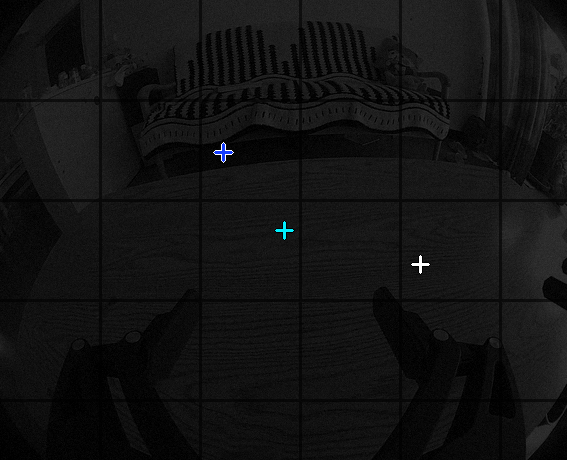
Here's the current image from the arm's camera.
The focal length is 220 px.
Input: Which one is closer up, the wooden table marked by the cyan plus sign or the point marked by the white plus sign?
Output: The point marked by the white plus sign
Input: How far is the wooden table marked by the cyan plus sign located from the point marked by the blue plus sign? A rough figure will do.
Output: 1410 millimetres
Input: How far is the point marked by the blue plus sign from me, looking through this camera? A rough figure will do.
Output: 1495 millimetres
